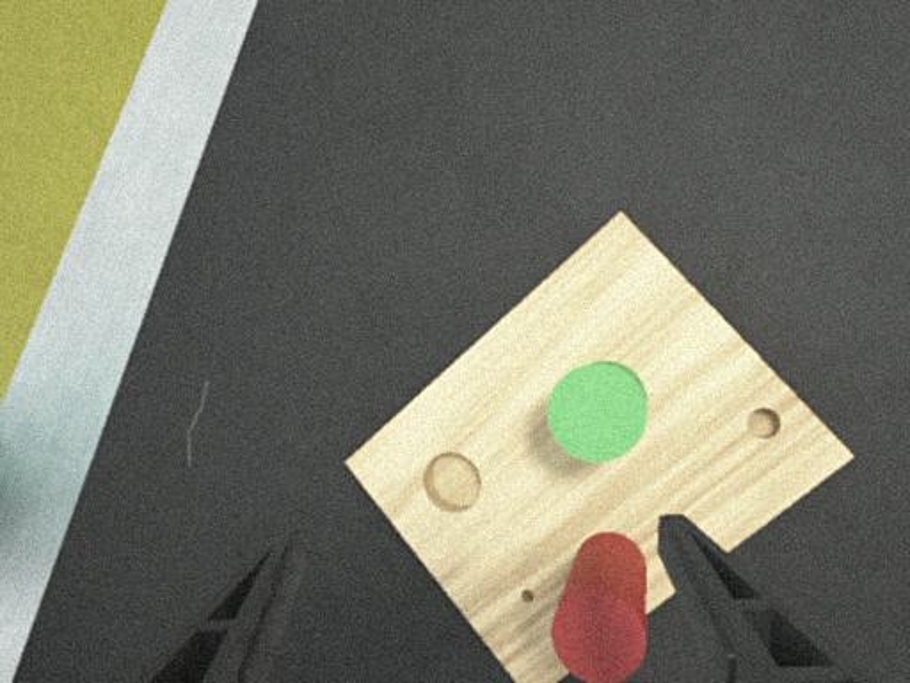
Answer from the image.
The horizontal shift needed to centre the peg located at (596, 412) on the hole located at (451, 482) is 6.2 cm.
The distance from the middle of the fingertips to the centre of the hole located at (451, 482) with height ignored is 4.3 cm.
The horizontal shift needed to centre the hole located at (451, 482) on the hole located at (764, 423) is 10.7 cm.
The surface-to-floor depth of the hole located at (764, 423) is 0.9 cm.
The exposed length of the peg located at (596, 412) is 4.7 cm.
